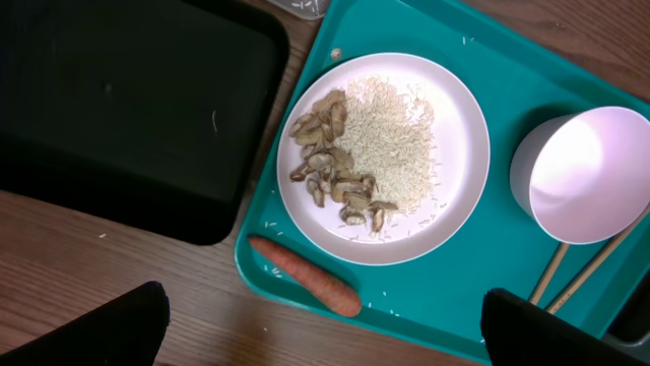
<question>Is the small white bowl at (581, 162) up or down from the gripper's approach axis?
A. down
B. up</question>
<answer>A. down</answer>
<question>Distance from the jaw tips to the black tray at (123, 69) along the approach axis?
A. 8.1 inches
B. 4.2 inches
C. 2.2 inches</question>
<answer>A. 8.1 inches</answer>
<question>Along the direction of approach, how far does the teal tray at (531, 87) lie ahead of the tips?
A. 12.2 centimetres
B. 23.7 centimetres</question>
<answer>B. 23.7 centimetres</answer>
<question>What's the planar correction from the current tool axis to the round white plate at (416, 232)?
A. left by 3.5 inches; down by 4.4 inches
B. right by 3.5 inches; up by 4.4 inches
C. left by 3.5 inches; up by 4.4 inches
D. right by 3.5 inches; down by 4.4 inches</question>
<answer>D. right by 3.5 inches; down by 4.4 inches</answer>
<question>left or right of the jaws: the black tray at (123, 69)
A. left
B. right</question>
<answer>A. left</answer>
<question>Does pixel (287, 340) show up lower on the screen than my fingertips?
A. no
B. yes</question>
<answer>B. yes</answer>
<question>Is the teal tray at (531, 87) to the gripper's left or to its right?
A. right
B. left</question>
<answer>A. right</answer>
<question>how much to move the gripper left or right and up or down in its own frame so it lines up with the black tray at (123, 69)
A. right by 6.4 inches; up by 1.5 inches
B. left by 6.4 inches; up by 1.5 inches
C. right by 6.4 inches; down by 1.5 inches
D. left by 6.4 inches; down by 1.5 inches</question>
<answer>B. left by 6.4 inches; up by 1.5 inches</answer>
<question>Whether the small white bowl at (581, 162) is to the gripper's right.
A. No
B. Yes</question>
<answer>B. Yes</answer>
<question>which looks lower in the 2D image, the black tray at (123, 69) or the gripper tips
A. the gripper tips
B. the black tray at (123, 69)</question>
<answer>A. the gripper tips</answer>
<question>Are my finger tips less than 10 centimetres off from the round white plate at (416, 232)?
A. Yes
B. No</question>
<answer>B. No</answer>
